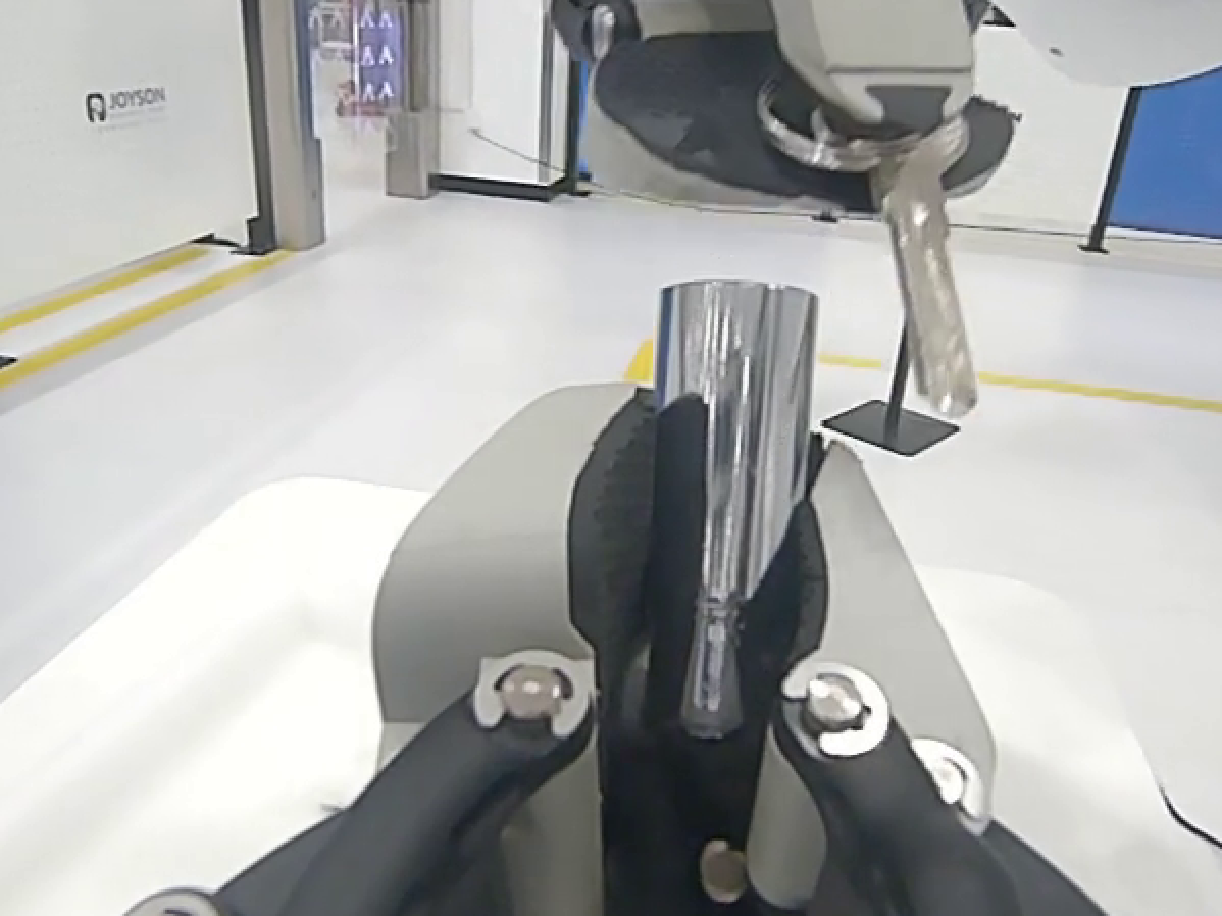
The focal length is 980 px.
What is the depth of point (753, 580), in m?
0.104
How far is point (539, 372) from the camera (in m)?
2.819
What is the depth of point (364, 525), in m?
0.689
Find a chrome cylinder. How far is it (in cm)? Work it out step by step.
Location: (735, 343)
Edges: (714, 738), (740, 281)
Size in pixels = √((740 - 714)² + (738 - 281)²) = 458 px
Real size ≈ 4.9 cm
Depth = focal length · real size / size in pixels = 980 · 4.9 / 458 = 10.5 cm
